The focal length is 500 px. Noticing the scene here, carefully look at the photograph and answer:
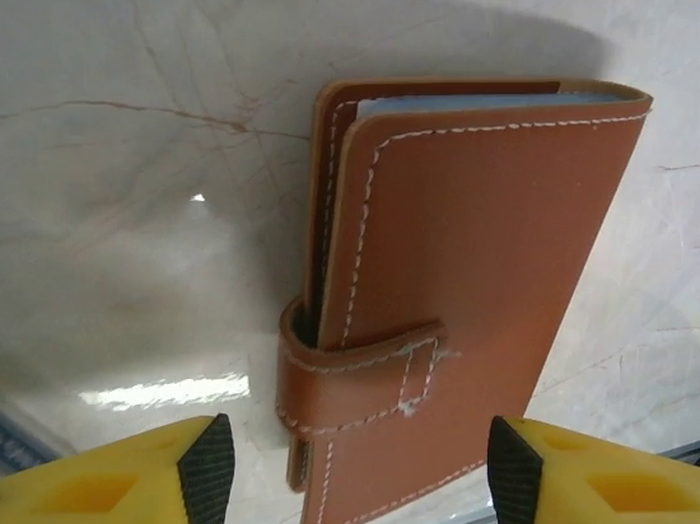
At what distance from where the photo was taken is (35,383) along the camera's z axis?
0.095 m

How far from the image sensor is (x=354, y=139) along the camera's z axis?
0.221ft

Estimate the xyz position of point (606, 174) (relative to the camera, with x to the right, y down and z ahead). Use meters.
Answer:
(0.051, -0.017, 0.098)

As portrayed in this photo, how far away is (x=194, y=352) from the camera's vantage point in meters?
0.106

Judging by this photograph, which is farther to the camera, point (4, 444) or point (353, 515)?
point (353, 515)

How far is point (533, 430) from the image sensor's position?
3.17 inches

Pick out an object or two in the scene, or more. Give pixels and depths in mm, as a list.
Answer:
- card holder (466, 317): 101 mm

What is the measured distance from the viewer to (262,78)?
0.269ft

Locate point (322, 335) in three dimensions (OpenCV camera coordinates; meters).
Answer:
(-0.005, 0.012, 0.086)

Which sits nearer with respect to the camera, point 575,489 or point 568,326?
point 575,489

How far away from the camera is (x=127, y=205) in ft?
0.276

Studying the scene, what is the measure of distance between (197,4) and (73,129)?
26mm

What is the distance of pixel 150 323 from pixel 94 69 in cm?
4.8

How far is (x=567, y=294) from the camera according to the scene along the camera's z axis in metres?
0.118

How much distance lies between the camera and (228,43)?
77 mm

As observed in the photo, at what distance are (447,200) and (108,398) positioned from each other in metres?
0.079

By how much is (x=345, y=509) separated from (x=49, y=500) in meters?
0.071

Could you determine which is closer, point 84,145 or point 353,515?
point 84,145
